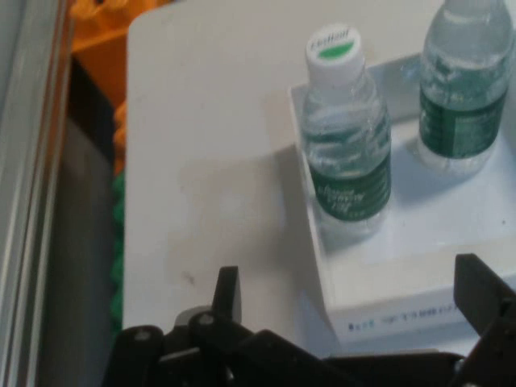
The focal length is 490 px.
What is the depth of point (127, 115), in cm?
55.7
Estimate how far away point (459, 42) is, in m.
0.311
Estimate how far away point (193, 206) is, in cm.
47.0
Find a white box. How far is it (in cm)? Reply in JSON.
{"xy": [388, 284], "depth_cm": 38.7}
